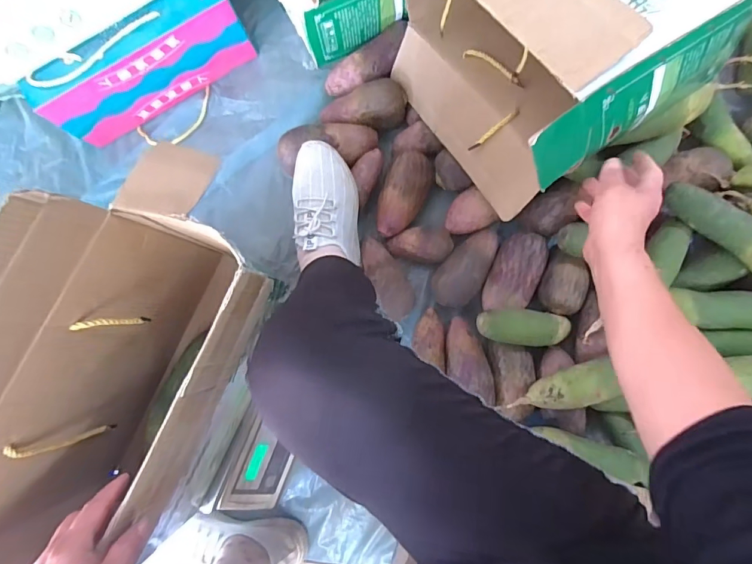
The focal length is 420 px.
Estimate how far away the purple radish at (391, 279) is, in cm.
67.4
